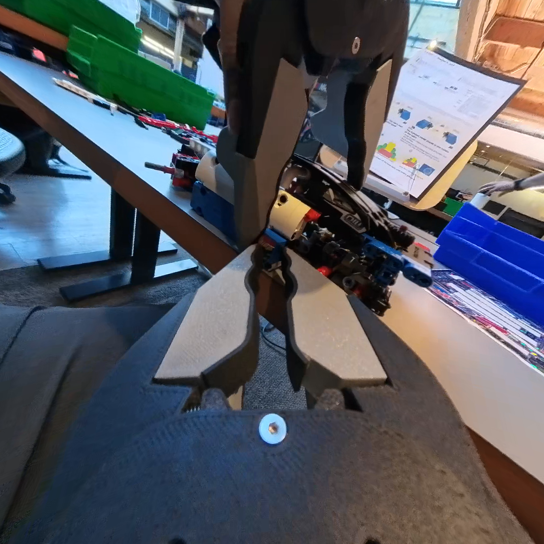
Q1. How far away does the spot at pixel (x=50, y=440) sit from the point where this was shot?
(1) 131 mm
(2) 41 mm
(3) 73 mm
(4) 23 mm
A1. (1) 131 mm

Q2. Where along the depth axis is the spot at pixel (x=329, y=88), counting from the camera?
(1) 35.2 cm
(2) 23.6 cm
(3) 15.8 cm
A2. (3) 15.8 cm

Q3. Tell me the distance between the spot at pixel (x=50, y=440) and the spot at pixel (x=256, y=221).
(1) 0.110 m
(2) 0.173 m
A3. (2) 0.173 m

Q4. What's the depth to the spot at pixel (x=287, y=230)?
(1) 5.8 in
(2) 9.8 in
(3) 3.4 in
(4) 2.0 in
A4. (1) 5.8 in

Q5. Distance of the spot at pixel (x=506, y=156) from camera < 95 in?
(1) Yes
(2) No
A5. (2) No

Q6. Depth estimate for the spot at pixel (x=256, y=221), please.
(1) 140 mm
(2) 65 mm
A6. (1) 140 mm

